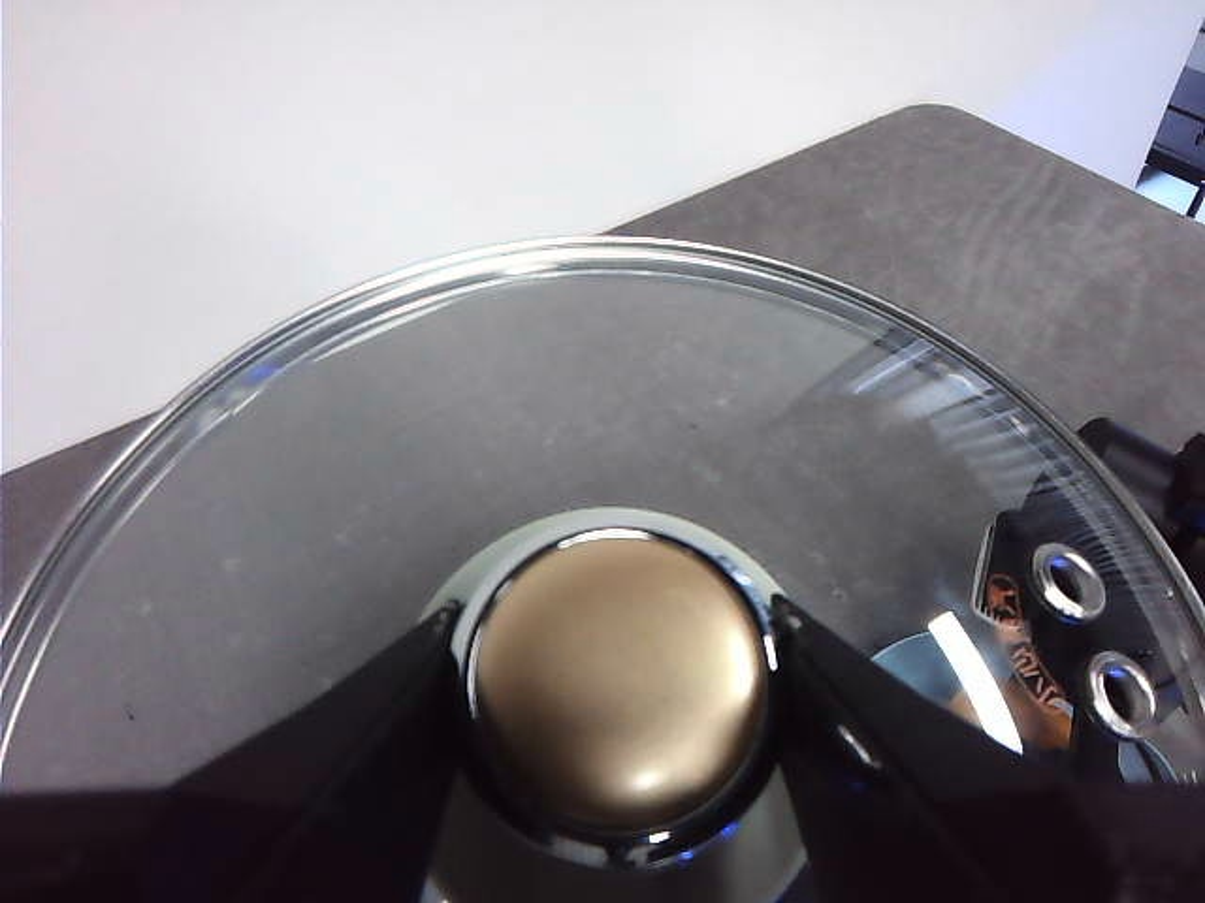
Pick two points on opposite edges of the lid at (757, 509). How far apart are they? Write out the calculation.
Physical size ≈ 22.1 cm
Edges: (79, 516), (1133, 506)
Size in pixels = √((1133 - 79)² + (516 - 506)²) = 1054 px
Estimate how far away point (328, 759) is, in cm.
8.4
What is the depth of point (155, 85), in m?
0.601
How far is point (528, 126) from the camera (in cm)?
79.7
